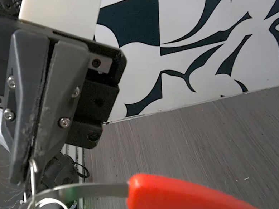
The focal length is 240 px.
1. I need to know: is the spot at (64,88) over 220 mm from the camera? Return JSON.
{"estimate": false}
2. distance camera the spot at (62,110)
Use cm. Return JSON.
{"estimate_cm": 11.9}
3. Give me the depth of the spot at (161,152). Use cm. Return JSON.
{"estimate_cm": 62.9}
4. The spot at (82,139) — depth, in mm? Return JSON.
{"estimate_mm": 170}
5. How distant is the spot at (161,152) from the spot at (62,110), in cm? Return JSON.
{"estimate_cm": 52.9}
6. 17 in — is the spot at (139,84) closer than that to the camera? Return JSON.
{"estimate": false}
